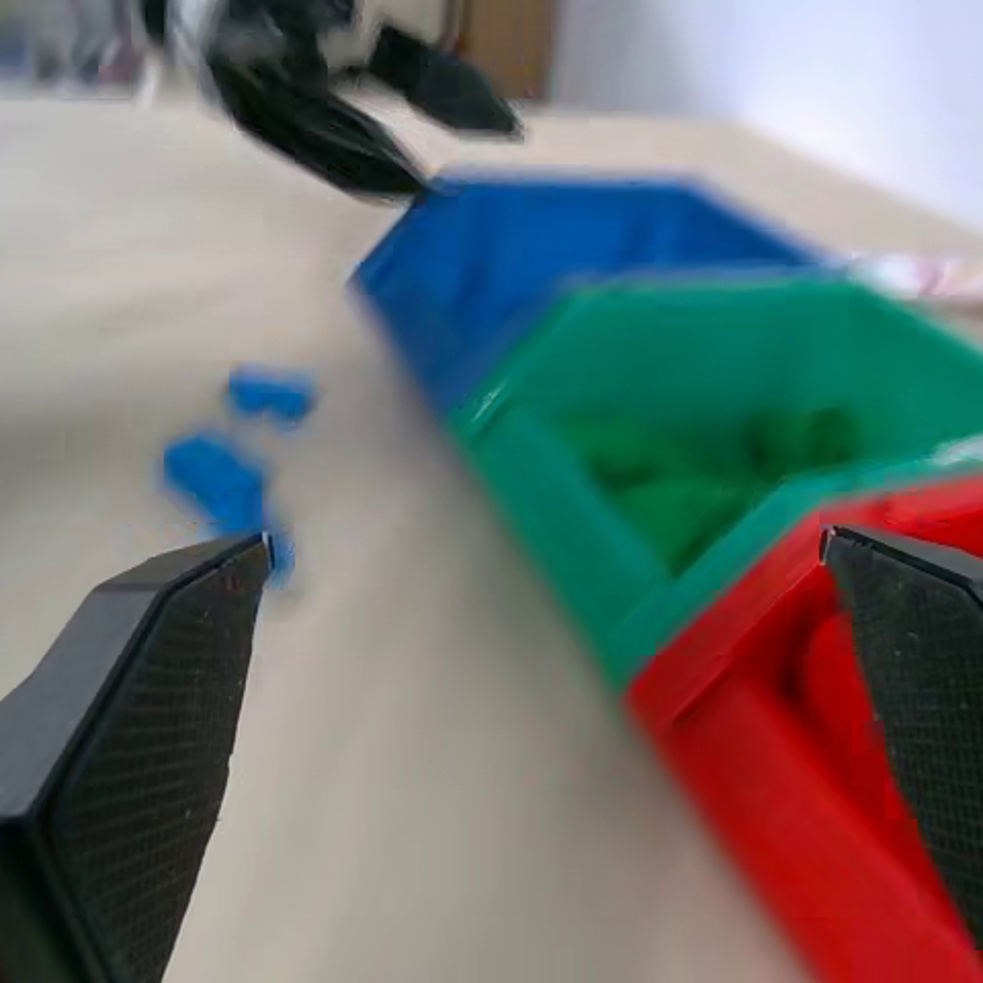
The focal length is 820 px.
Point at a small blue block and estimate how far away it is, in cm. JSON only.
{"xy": [271, 394], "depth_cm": 31.0}
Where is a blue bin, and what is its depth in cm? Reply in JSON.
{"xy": [472, 265], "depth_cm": 36.8}
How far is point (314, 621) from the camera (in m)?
0.240
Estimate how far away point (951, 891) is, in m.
0.075
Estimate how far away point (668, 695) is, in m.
0.195
